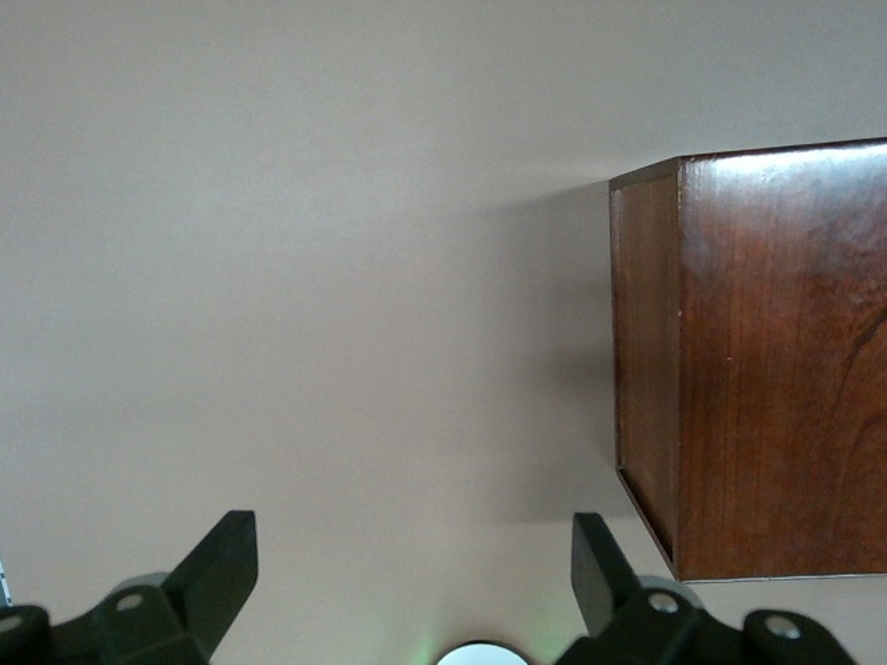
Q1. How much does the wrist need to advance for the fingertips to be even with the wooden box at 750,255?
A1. 235 millimetres.

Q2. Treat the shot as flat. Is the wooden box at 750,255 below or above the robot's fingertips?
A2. In the shot, the wooden box at 750,255 is above the robot's fingertips.

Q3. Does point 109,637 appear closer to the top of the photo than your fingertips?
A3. No.

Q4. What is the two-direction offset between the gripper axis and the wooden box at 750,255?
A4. That's 231 millimetres right and 103 millimetres up.

